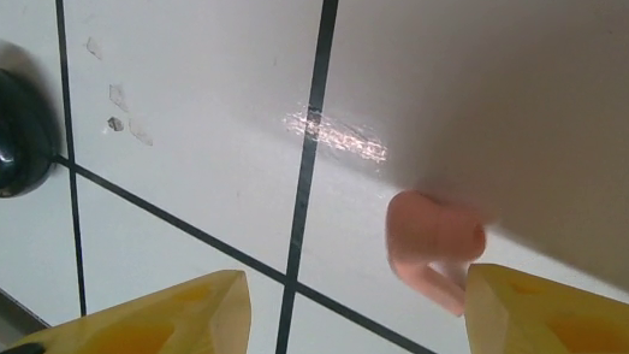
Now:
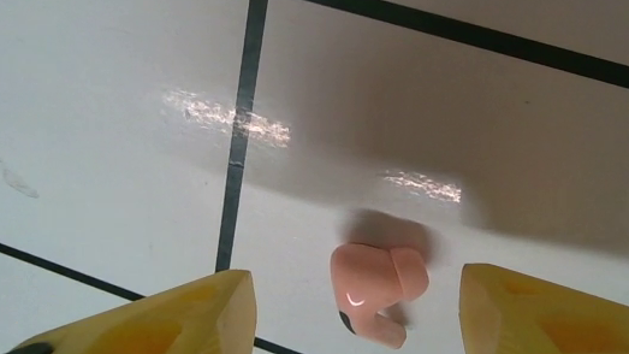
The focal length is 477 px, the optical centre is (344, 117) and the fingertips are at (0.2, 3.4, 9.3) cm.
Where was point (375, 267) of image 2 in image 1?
[428, 219]
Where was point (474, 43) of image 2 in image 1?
out of view
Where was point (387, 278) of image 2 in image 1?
[439, 231]
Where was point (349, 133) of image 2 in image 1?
[417, 82]
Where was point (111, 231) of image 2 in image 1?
[207, 180]
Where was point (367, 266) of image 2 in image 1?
[420, 217]
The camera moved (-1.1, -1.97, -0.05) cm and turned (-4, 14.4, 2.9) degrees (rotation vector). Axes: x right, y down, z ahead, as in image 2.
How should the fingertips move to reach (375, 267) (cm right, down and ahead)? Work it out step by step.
Same point in image 1: (428, 219)
Lens distortion: small
Corrected for the turn = (428, 219) rotated by (4, -14.4, -2.9) degrees = (311, 182)
Disparity in y = 182 − 267 = -85 px
Pixels from centre = 182 − 117 = 65 px
Depth = (focal length × move down − pixels from centre × move ahead) / disparity = (477 × (-1.97) − 65 × (-0.05)) / (-85) = (-939.69 − (-3.25)) / (-85) = -936.44 / (-85) = 11.0 cm
Right of the camera = (x − centre x) × depth / focal length = (375 − 344) × 11.0 / 477 = 0.7 cm
Down from the camera = (y − centre y) × depth / focal length = (267 − 117) × 11.0 / 477 = 3.5 cm
From the fingertips = (right, down, depth) − fingertips = (0.7, 3.5, 11.0) − (0.2, 3.4, 9.3) = (0.5, 0.1, 1.7) cm
Between the fingers? maybe
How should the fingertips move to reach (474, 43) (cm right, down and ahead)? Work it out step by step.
Same point in image 1: out of view, so can't triangulate
Estimated depth ≈ 9.0 cm
Right of the camera = (x − centre x) × depth / focal length = (474 − 344) × 9.0 / 477 = 2.5 cm
Down from the camera = (y − centre y) × depth / focal length = (43 − 117) × 9.0 / 477 = -1.4 cm
From the fingertips = (right, down, depth) − fingertips = (2.5, -1.4, 9.0) − (0.2, 3.4, 9.3) = (2.3, -4.8, -0.3) cm
Between the fingers? no
